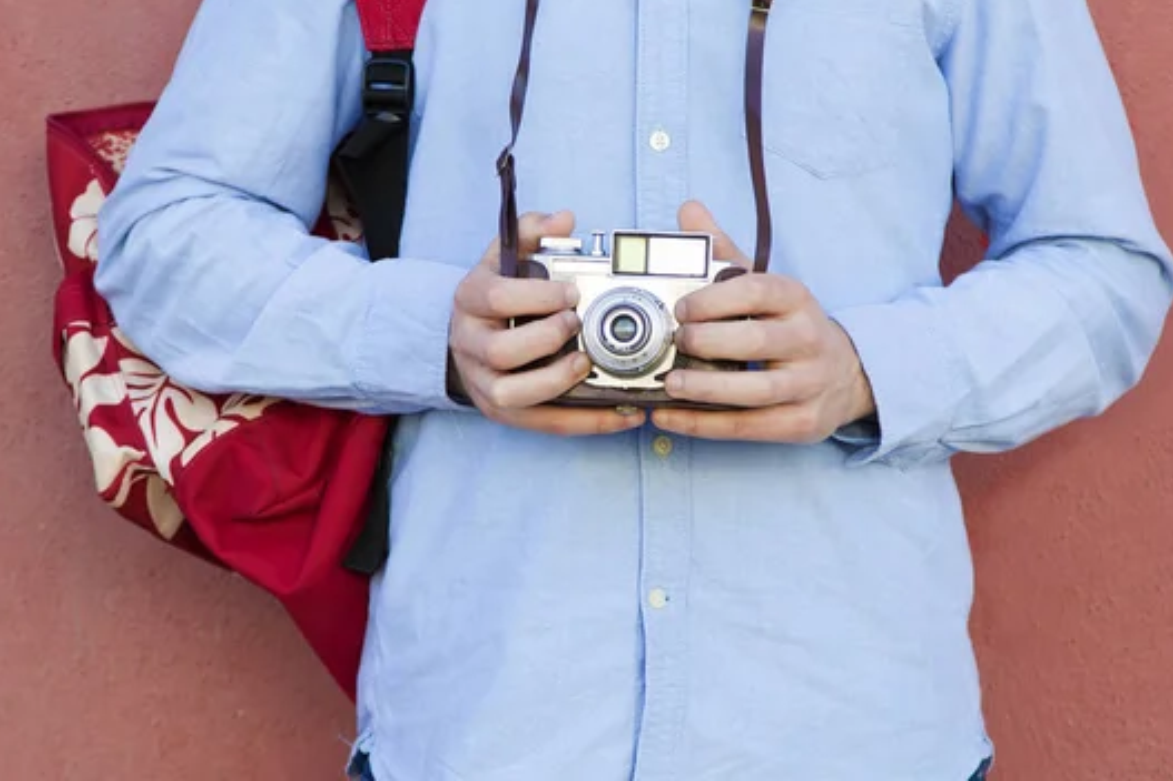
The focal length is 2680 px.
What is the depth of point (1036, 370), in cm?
151.7
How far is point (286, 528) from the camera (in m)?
1.586
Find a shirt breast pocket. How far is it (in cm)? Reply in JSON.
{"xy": [838, 76], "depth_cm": 154.2}
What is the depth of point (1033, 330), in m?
1.509
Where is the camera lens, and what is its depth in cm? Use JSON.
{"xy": [626, 332], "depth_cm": 136.6}
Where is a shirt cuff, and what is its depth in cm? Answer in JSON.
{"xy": [902, 381], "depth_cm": 147.0}
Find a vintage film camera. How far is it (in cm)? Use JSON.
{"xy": [631, 308], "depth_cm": 136.6}
